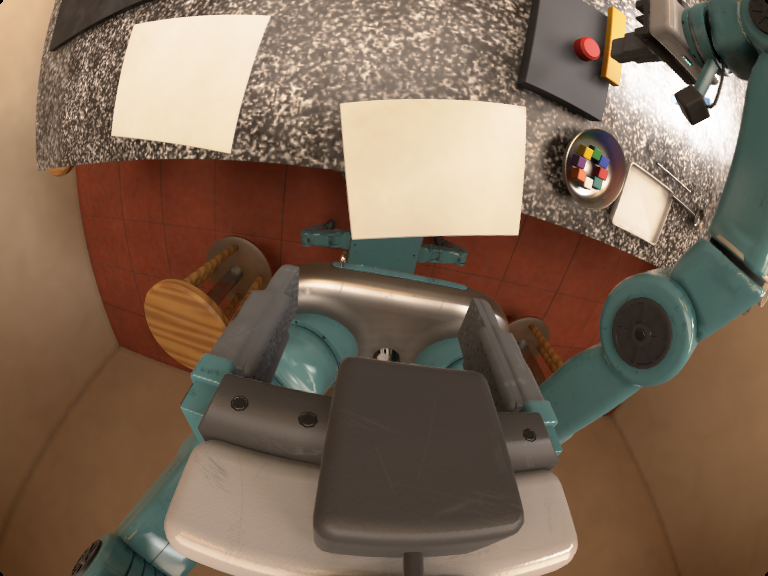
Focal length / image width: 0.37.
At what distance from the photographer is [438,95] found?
0.32 metres

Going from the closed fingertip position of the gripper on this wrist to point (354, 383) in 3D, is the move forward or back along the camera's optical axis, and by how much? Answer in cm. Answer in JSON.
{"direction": "back", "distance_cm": 10.9}

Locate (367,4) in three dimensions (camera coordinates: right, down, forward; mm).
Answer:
(-22, -378, 250)

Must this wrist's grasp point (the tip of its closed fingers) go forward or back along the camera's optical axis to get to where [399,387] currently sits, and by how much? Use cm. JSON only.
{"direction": "back", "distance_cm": 10.8}

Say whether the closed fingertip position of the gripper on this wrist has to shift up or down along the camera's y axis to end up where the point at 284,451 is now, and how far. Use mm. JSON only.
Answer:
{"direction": "down", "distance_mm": 27}

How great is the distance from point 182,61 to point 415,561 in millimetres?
558

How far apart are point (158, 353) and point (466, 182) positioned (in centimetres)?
263.4

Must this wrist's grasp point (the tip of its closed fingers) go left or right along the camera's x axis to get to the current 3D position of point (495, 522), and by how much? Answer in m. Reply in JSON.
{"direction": "right", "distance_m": 0.016}

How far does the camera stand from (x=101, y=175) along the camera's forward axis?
1.13m

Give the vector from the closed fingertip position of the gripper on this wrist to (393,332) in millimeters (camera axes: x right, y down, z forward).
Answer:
(17, 69, 340)

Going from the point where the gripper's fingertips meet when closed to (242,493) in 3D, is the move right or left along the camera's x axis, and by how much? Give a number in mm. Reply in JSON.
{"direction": "left", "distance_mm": 28}

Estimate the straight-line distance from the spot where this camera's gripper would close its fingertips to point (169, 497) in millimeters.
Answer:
276

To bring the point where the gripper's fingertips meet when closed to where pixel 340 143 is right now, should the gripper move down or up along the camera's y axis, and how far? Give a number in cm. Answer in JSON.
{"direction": "up", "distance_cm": 20.6}

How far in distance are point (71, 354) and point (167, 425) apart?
1.05 metres

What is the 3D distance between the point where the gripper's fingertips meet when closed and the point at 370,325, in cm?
33.9

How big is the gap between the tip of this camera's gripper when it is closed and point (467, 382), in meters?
0.11

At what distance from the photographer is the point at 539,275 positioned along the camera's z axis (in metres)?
1.48

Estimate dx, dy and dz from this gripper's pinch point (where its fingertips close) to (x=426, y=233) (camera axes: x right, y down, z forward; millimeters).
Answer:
(63, -89, 259)

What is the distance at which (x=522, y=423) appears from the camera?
0.234 feet

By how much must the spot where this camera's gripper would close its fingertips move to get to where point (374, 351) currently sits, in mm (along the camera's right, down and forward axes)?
(-17, 108, 362)
